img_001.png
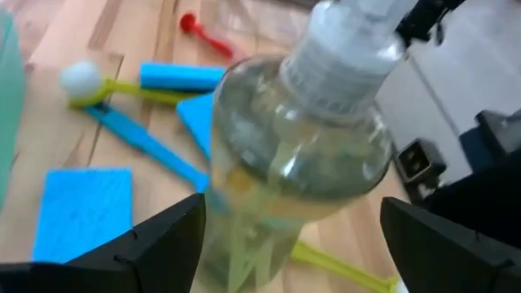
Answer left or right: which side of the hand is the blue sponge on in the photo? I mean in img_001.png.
Left
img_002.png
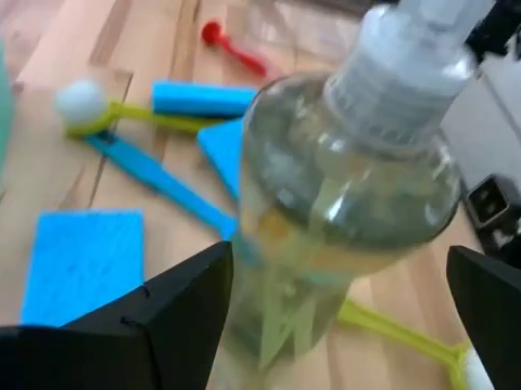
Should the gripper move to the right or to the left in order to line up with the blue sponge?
Left
